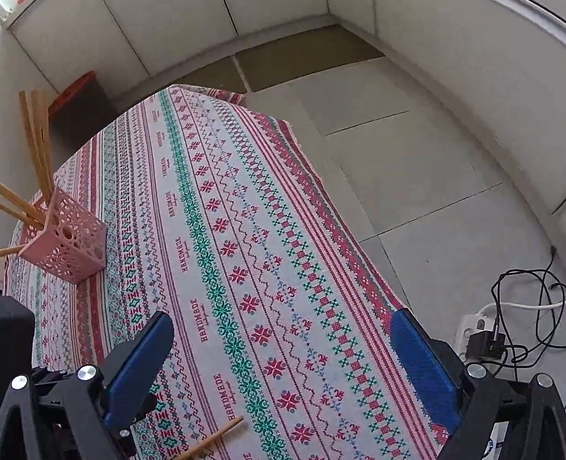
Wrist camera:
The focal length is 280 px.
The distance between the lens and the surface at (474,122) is 519 mm.
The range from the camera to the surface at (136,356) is 76 mm.
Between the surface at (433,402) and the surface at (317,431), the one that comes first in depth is the surface at (433,402).
